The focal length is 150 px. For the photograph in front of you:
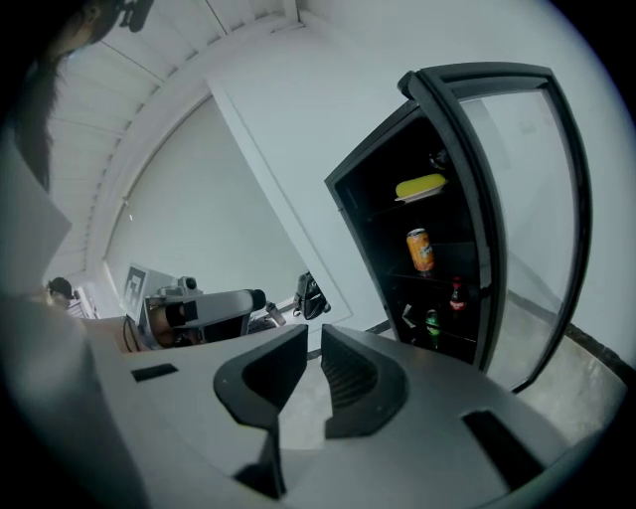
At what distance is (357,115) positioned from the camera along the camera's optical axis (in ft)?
2.218

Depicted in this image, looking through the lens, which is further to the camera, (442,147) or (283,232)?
(283,232)

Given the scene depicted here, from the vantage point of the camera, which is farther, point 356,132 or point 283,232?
point 283,232

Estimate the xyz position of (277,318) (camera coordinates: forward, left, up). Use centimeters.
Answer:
(113.4, 33.5, -52.4)

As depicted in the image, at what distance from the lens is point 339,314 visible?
101.1cm

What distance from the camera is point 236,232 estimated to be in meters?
1.137

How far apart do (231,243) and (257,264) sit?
0.299m

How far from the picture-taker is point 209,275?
125.4 cm

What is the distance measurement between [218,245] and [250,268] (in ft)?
1.209

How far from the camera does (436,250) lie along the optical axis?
1.566 ft

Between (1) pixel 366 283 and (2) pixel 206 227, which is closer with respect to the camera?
(1) pixel 366 283

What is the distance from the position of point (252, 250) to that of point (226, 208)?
0.415 meters

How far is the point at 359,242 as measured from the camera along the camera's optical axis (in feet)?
1.576

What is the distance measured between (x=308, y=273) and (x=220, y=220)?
87.0 cm

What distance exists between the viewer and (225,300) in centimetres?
12.3

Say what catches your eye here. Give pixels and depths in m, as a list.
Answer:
- green bottle (432,323): 0.533 m
- red-capped bottle (457,295): 0.345 m

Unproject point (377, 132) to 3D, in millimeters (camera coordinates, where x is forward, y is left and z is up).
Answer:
(233, -111, 233)

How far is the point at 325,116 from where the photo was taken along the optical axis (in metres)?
0.699
